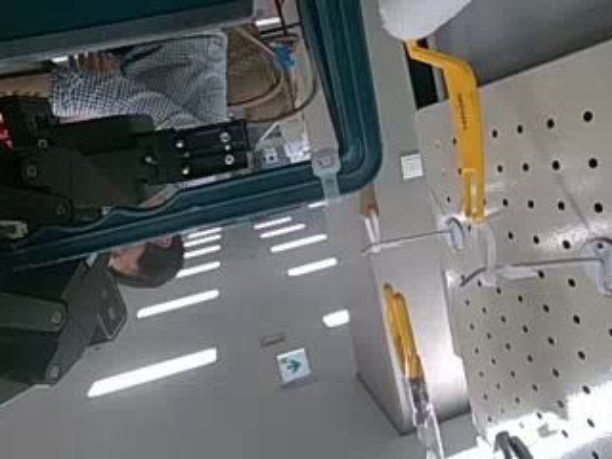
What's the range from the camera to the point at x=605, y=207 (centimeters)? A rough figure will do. Maybe 26 centimeters.
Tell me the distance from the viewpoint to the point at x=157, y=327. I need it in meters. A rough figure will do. 3.66 meters, roughly.
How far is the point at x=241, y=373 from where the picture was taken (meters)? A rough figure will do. Depth: 3.10 meters.
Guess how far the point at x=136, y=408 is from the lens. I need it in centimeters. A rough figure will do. Maybe 297 centimeters.
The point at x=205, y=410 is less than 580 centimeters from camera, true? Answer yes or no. Yes.
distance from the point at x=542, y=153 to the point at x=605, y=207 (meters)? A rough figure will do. Approximately 0.06 meters.
